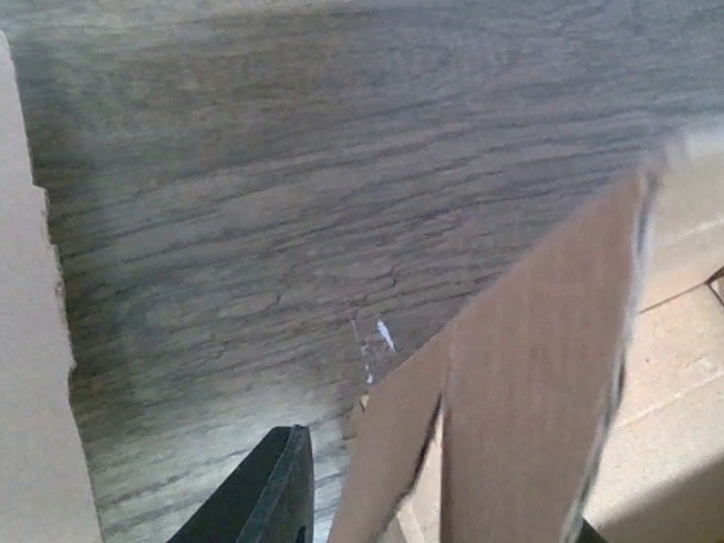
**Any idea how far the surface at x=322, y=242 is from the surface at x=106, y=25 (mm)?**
124 mm

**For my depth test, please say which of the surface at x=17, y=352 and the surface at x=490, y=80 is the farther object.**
the surface at x=490, y=80

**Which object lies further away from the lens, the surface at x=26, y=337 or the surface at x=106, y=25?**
the surface at x=106, y=25

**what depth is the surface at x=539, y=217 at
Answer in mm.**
253 mm

